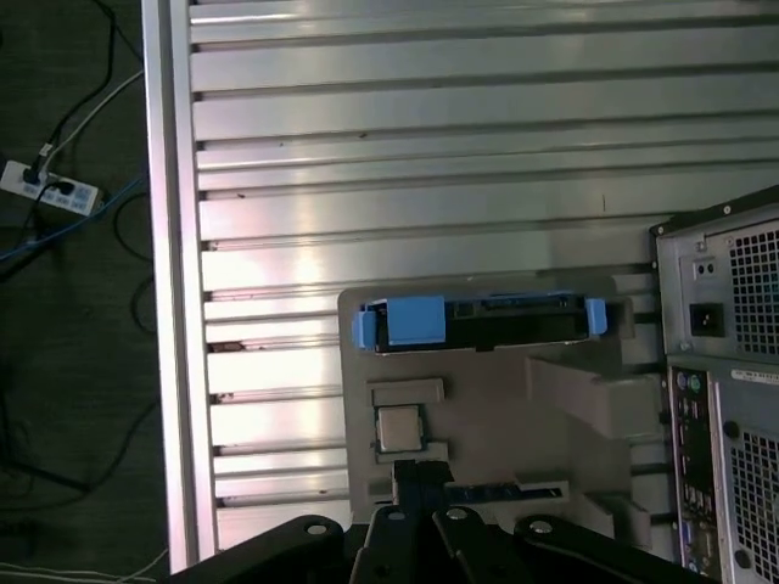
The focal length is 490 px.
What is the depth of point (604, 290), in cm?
37.8
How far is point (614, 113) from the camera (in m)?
0.39
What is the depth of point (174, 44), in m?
0.38
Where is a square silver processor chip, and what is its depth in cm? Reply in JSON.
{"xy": [398, 426], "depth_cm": 35.8}
